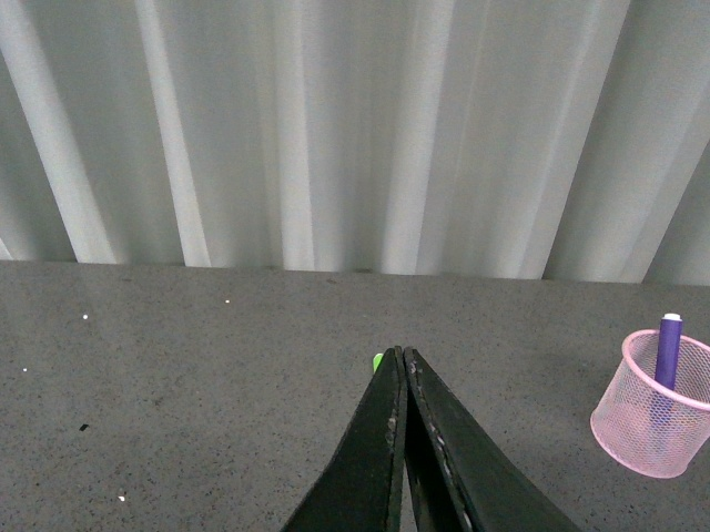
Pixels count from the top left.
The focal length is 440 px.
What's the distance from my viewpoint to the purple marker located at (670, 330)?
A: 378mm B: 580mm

A

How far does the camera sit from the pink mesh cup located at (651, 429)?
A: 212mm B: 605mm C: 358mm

C

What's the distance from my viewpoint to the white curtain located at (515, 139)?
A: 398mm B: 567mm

B

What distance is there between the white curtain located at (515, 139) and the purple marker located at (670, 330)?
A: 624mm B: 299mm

B

